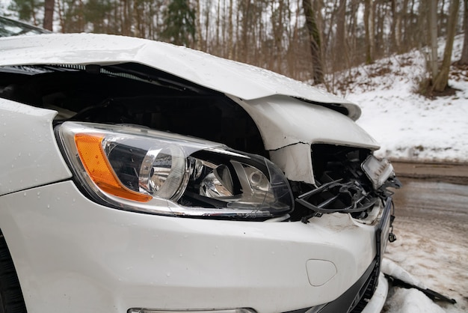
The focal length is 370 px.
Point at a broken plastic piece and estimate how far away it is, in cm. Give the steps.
Position in the image: (425, 291)
Opposite edges: (385, 277), (456, 302)
Span in pixels = √((456 − 385)² + (302 − 277)²) = 75 px
True span ≈ 30.2 cm
Distance from the camera = focal length × true span ÷ span in pixels = 370 × 30.2 ÷ 75 = 149.0 cm
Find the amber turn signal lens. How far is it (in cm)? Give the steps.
Position in the image: (102, 168)
Opposite edges: (75, 135), (138, 201)
Span in pixels = √((138 − 75)² + (201 − 135)²) = 91 px
True span ≈ 21.4 cm
Distance from the camera = focal length × true span ÷ span in pixels = 370 × 21.4 ÷ 91 = 87.0 cm
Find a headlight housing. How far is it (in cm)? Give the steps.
Position in the image: (172, 173)
Opposite edges: (62, 148), (291, 198)
Span in pixels = √((291 − 62)² + (198 − 148)²) = 234 px
True span ≈ 57.4 cm
Distance from the camera = focal length × true span ÷ span in pixels = 370 × 57.4 ÷ 234 = 90.8 cm
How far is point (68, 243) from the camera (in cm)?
83.1
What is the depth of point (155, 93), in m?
1.384
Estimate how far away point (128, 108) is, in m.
1.339
